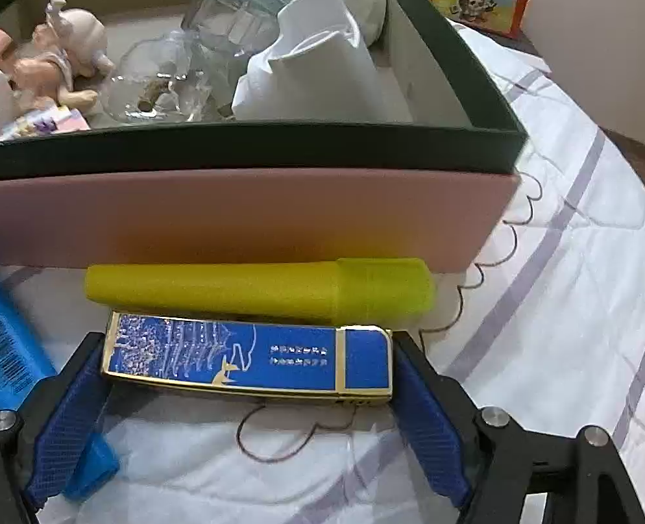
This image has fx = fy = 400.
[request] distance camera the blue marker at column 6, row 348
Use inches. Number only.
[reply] 3.6
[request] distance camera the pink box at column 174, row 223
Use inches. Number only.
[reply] 4.3
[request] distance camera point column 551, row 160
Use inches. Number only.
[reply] 6.9
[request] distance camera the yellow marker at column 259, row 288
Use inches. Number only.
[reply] 4.4
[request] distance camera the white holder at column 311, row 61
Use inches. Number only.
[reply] 4.6
